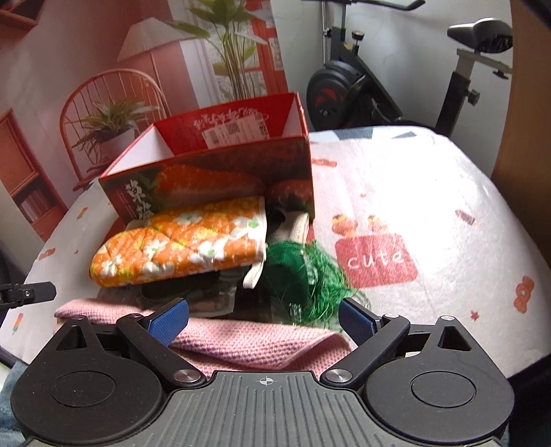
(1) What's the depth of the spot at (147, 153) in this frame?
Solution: 0.453 m.
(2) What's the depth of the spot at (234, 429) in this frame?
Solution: 0.041 m.
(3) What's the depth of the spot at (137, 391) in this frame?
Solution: 0.047 m.
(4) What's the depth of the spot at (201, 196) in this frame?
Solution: 0.342 m.
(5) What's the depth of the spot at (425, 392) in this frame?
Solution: 0.044 m.
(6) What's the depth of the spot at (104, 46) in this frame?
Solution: 0.562 m.
